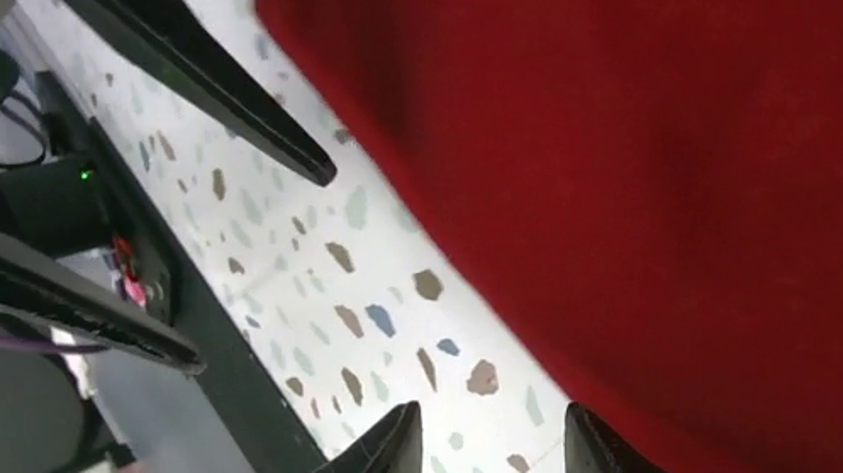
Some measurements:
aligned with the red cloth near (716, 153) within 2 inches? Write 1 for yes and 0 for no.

0

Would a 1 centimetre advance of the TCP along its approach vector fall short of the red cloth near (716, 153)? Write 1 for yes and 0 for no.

1

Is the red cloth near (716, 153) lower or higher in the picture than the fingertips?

higher

